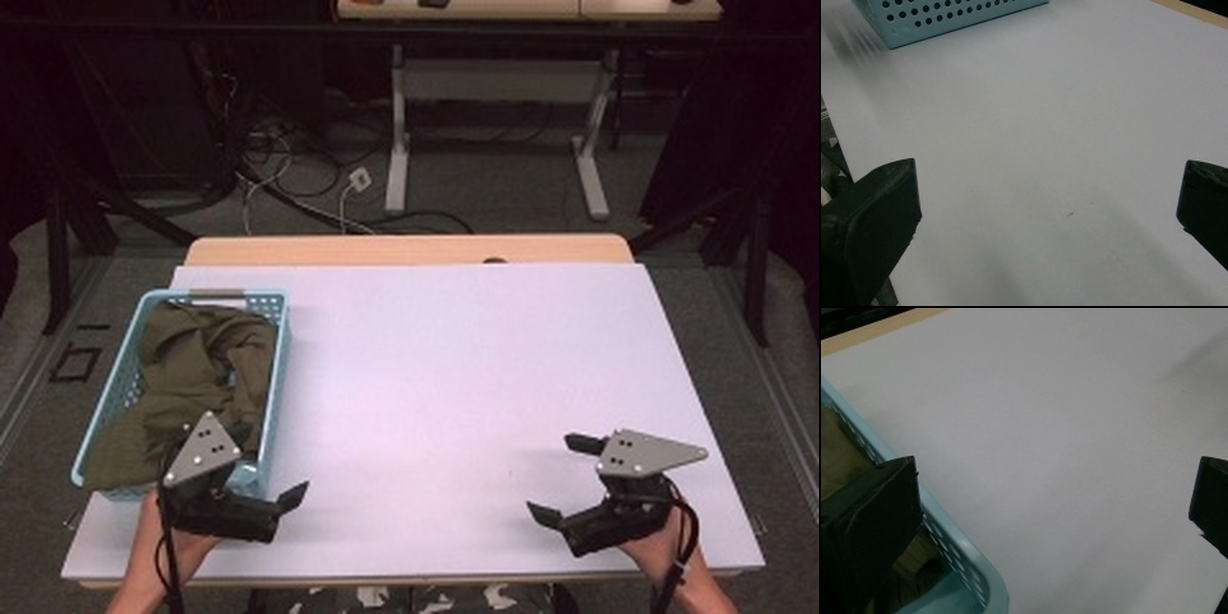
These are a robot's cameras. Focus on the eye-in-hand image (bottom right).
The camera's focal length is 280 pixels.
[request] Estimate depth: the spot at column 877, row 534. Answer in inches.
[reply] 2.7 in
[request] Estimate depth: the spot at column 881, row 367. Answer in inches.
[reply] 14.0 in
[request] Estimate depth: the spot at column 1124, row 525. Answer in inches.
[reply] 8.3 in
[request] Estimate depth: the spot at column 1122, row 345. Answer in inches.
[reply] 15.0 in
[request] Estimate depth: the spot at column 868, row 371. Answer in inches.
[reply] 13.8 in
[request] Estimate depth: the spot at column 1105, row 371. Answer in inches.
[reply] 13.5 in
